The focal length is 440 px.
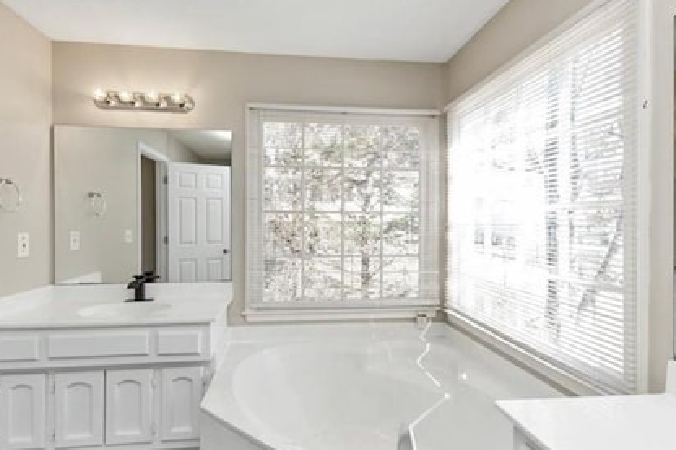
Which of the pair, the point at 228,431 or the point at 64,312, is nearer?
the point at 228,431

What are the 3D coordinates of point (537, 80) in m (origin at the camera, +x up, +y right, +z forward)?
(0.64, 0.88, 1.95)

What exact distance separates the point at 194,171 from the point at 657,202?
2441mm

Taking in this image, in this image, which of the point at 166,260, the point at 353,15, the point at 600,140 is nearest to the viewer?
the point at 600,140

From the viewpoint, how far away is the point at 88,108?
2745 mm

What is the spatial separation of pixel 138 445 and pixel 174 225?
128 centimetres

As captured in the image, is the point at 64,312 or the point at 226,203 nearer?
the point at 64,312

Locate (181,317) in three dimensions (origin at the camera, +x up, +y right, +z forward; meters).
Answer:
(-0.49, -0.83, 2.30)

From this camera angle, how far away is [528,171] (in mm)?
2035

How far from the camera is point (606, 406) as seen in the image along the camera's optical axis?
1.27 m

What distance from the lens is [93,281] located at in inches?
108

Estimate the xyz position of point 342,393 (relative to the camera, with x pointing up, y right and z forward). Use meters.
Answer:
(-1.00, 0.02, 2.60)

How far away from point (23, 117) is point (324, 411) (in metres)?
2.40

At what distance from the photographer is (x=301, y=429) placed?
2.43m

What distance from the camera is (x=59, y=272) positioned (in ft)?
8.88

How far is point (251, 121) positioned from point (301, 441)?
6.39 feet

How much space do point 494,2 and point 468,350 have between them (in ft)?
6.26

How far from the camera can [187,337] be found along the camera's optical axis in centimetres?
226

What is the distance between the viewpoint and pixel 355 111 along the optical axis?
292cm

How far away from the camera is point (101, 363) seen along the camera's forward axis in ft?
7.25

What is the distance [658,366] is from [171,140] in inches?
107

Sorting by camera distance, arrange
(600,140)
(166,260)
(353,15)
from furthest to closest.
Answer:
(166,260), (353,15), (600,140)

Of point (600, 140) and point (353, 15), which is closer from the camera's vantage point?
point (600, 140)
